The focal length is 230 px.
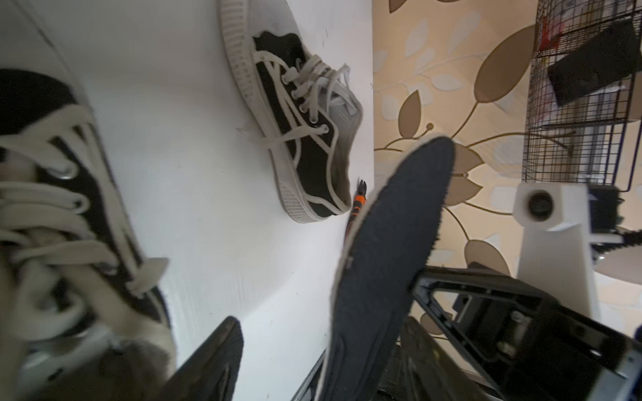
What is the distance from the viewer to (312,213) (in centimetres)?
27.2

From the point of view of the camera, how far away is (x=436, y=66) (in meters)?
0.541

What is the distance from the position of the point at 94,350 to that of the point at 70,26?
0.565 feet

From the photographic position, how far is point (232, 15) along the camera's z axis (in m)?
0.192

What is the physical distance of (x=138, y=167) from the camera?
15.7cm

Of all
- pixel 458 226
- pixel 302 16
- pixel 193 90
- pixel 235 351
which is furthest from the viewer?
pixel 458 226

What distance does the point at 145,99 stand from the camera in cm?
15.9

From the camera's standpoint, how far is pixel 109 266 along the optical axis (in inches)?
3.54

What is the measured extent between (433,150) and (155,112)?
187 millimetres

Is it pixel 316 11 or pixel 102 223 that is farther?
pixel 316 11

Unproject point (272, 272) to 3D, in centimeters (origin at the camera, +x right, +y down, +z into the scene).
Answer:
(-5.9, 8.4, 28.0)

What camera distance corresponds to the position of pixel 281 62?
21.2cm

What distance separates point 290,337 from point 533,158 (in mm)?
560

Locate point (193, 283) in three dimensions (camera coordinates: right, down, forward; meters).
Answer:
(-0.109, 0.067, 0.195)

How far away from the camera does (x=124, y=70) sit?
0.148 m

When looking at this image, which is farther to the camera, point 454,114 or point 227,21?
point 454,114

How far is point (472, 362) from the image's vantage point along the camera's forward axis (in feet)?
0.537

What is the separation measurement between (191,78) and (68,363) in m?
0.189

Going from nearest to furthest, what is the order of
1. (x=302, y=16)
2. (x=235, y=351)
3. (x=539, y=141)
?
(x=235, y=351)
(x=302, y=16)
(x=539, y=141)

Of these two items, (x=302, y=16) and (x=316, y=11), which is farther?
(x=316, y=11)

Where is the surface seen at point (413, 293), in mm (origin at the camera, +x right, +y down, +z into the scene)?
(68, 63, 165)

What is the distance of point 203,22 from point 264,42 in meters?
0.051

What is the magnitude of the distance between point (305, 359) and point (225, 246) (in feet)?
0.785
